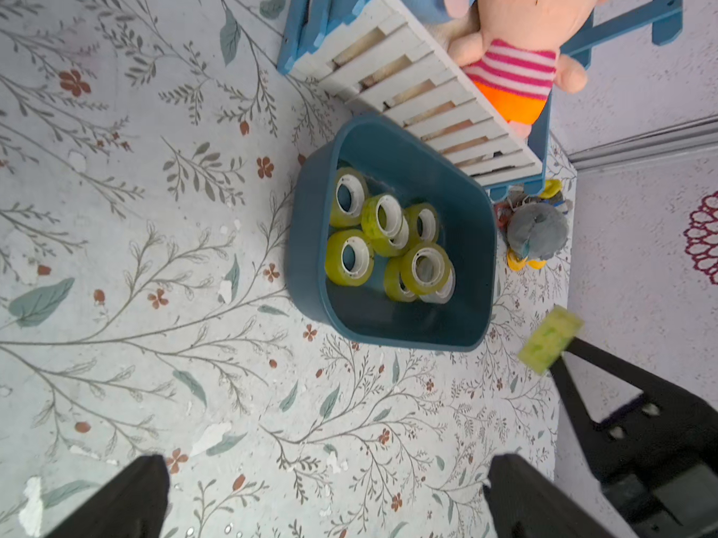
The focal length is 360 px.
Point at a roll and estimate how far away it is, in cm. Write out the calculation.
Location: (349, 249)
Opposite edges: (349, 230), (349, 286)
Span in pixels = 286 - 230 = 56 px
Actual span ≈ 4.9 cm
Depth = focal length * actual span / span in pixels = 360 * 4.9 / 56 = 31.5 cm
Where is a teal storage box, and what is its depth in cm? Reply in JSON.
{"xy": [403, 166], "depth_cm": 35.3}
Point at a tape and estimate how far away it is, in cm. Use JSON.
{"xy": [381, 209], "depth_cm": 35.4}
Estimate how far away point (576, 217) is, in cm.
84.3
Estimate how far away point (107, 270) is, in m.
0.220
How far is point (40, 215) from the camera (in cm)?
20.0
